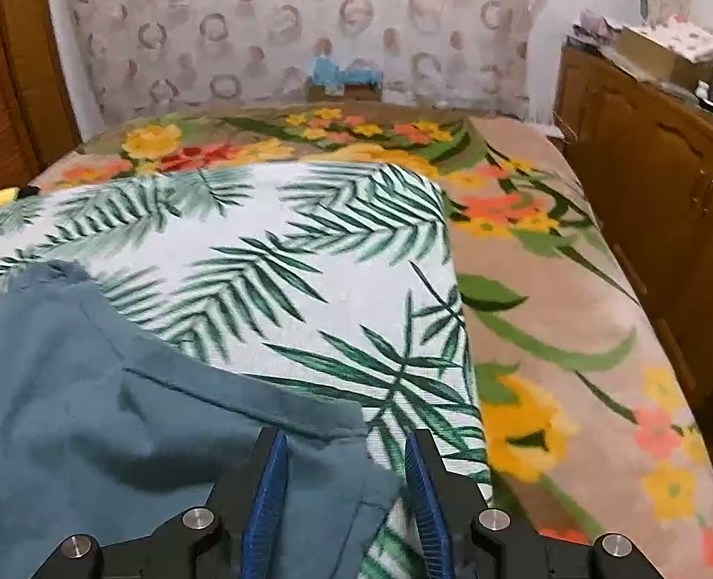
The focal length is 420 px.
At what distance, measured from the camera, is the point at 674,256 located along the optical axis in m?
1.025

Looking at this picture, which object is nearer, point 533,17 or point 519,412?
point 519,412

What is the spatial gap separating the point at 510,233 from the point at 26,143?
1336 millimetres

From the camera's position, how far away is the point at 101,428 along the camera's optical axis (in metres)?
0.126

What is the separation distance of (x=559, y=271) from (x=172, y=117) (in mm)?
1200

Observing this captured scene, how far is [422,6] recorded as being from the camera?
1.517 m

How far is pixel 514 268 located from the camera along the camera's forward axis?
636mm

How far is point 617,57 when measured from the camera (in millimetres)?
1231

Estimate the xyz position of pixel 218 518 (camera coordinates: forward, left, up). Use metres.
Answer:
(0.073, 0.028, -0.045)

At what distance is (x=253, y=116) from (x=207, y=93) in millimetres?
859

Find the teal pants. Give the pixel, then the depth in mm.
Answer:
[78,435], 124 mm

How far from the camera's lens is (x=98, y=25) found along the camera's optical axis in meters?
1.507

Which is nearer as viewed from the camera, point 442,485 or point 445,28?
point 442,485

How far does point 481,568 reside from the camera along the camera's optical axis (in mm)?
63

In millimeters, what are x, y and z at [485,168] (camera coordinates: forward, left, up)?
(927, -296, 285)

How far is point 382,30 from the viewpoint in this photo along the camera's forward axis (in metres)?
1.606

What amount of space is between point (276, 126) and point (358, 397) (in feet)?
3.604

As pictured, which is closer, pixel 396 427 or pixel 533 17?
pixel 396 427
